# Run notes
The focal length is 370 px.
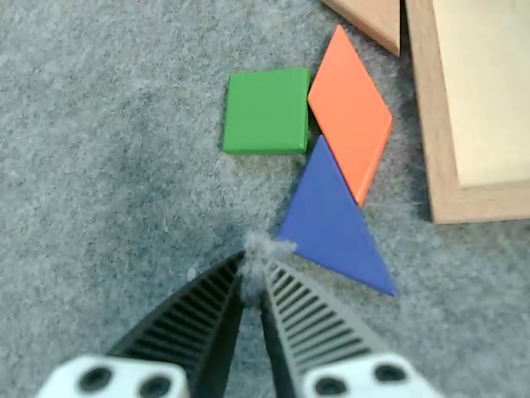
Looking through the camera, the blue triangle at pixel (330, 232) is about 13.8cm away.
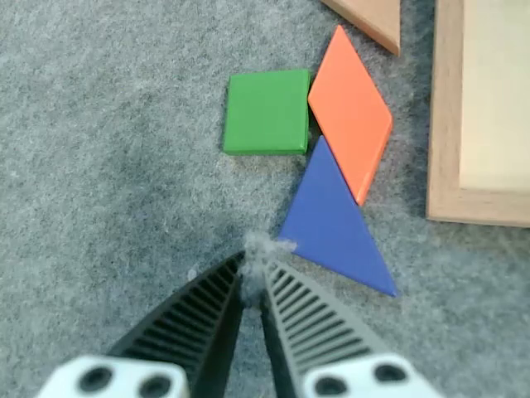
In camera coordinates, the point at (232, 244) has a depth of 16.0cm.
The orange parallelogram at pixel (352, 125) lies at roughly 14.3cm from the camera.
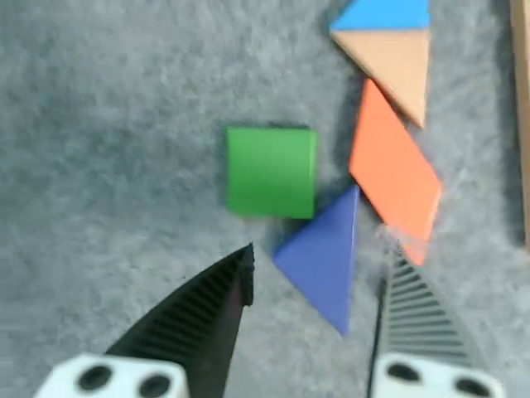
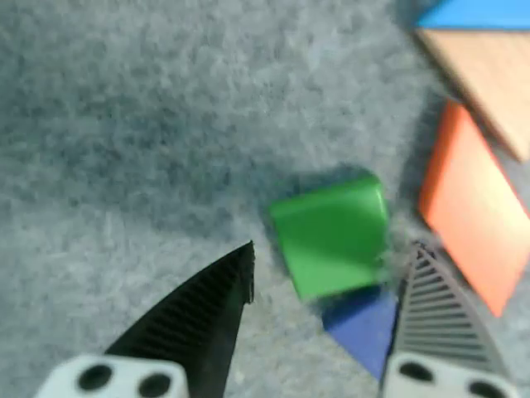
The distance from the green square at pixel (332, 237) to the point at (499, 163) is 5.5cm.
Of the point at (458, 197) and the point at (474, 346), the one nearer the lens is the point at (474, 346).
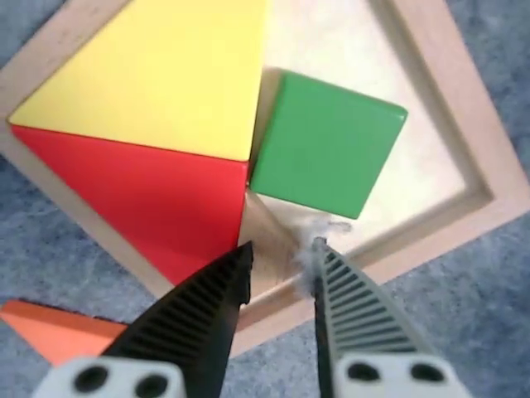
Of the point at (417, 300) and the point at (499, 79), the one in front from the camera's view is the point at (499, 79).
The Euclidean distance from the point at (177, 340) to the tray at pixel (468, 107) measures 9.7cm.
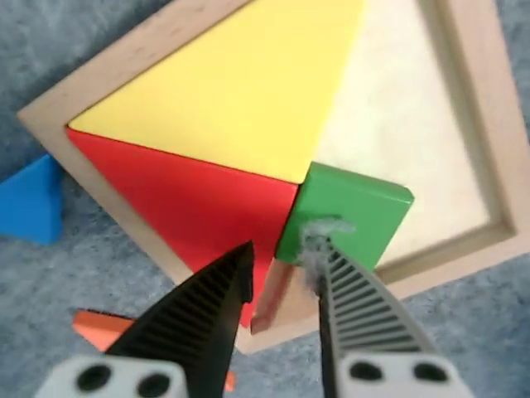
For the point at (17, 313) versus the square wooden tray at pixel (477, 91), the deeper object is the point at (17, 313).
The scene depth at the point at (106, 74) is 9.4cm.
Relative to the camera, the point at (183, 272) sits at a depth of 13.2cm.
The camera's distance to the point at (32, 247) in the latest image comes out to 13.8cm.
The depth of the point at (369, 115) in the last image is 10.5cm.
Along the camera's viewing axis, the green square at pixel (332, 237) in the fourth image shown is 11.5cm out.
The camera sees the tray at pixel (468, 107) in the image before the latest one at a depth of 10.2cm.
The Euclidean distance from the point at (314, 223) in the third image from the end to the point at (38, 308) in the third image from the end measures 11.8cm.
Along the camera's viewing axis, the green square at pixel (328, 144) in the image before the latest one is 10.2cm out.
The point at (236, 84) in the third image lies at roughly 15.4cm from the camera.
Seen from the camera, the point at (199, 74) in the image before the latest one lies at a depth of 9.5cm.
